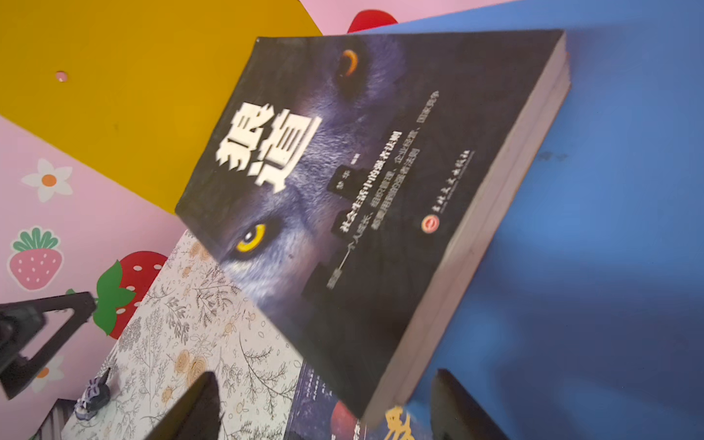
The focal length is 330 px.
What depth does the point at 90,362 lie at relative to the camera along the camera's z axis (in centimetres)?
58.3

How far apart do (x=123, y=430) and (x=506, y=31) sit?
0.58 metres

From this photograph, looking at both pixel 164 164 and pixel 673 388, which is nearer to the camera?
pixel 673 388

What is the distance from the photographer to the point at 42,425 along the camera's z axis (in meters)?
0.55

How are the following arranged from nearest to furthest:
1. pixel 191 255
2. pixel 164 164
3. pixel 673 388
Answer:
pixel 673 388
pixel 164 164
pixel 191 255

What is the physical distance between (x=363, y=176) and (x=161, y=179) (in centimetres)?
17.0

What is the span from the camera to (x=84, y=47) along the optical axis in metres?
0.18

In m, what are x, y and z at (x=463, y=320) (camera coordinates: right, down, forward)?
(0.040, 0.034, 0.127)

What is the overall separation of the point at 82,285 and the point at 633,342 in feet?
2.35

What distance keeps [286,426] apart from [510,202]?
284mm

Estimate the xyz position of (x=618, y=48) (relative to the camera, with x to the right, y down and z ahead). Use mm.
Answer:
(108, -66, 141)

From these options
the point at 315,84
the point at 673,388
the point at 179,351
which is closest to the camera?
the point at 673,388

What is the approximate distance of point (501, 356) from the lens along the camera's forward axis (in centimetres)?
11.6

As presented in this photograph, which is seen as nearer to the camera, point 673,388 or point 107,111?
point 673,388

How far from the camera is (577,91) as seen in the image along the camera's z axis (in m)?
0.14

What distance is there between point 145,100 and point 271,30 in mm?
114

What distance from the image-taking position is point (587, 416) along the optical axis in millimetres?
100

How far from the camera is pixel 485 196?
11.7 centimetres

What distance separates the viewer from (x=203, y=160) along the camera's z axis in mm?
241

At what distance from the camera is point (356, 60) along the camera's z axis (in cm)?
17.8

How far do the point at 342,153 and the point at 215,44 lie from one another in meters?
0.15

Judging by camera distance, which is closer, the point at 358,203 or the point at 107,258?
the point at 358,203

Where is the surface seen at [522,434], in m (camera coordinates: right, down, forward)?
(0.050, 0.060, 0.106)
